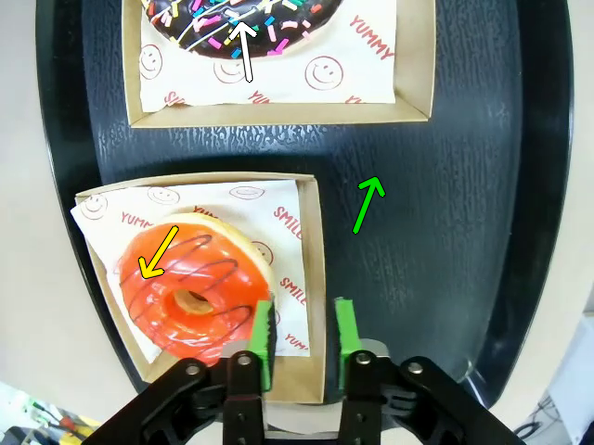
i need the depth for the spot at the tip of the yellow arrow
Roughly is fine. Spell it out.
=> six inches
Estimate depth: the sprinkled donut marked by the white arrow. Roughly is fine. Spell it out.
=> four inches
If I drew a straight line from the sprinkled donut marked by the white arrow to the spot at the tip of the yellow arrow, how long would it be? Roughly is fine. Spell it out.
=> five inches
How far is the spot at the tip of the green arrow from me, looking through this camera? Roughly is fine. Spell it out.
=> seven inches
